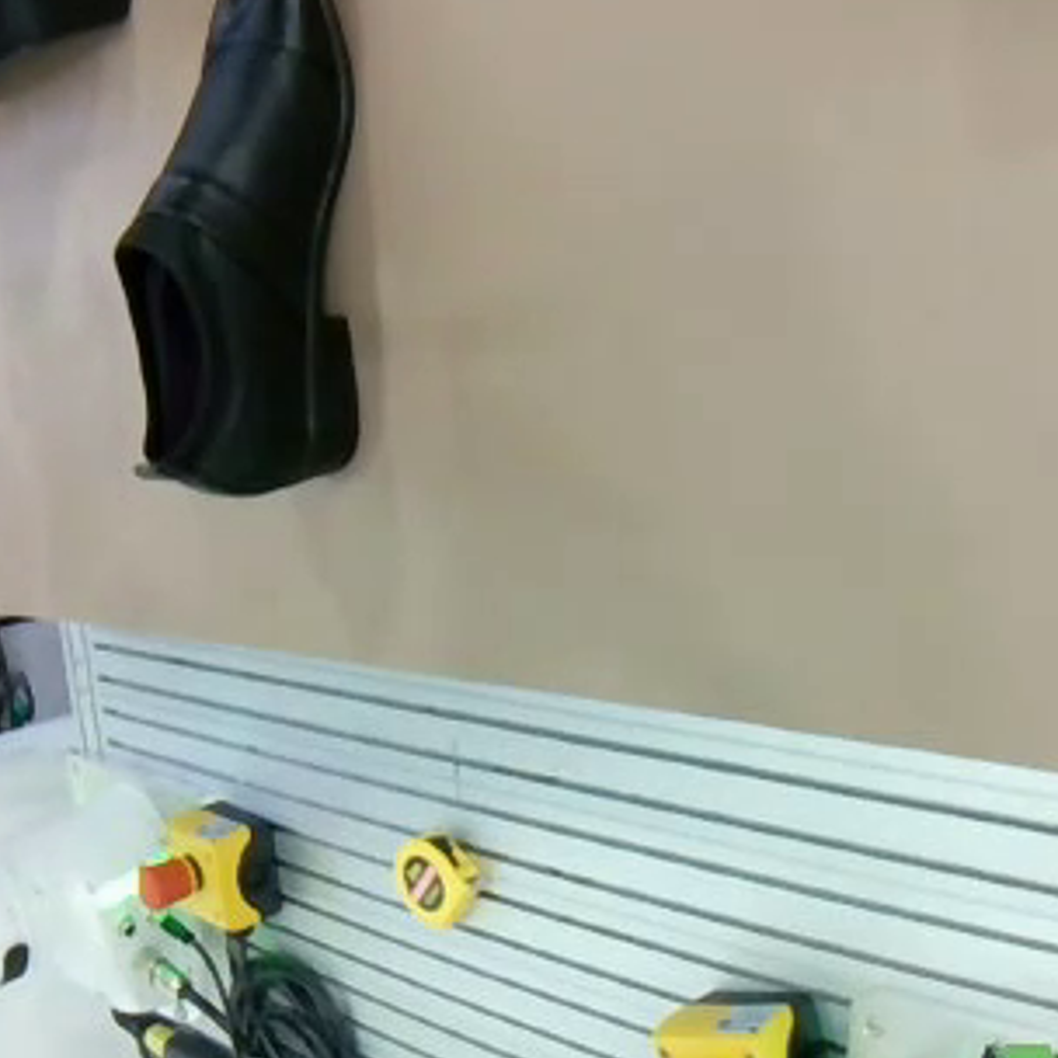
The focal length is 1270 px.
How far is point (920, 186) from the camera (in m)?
0.386
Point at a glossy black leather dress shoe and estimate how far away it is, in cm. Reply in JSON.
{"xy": [220, 255], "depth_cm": 49.3}
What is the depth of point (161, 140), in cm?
62.2
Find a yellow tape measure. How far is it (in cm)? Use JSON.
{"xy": [436, 875], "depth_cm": 81.9}
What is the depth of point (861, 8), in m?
0.378
